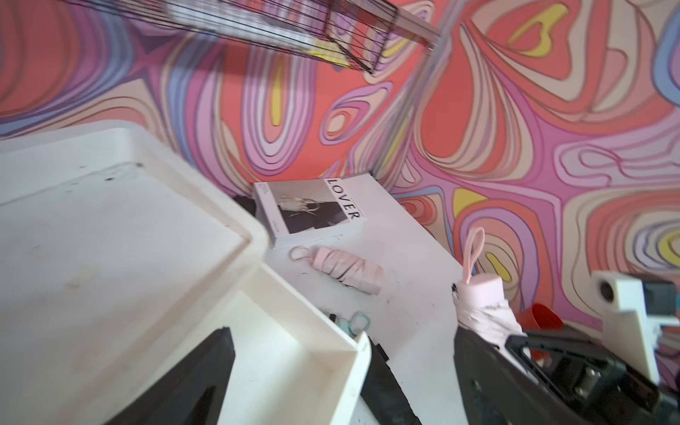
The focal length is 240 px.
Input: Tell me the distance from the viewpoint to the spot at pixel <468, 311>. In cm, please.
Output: 26.2 cm.
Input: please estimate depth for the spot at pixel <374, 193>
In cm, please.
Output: 83.7 cm.
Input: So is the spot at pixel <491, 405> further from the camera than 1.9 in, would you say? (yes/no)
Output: Yes.
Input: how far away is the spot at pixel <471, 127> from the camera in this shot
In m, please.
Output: 0.683 m.
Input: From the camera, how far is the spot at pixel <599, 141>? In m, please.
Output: 0.508 m.
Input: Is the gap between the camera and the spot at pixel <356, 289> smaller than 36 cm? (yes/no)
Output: No.
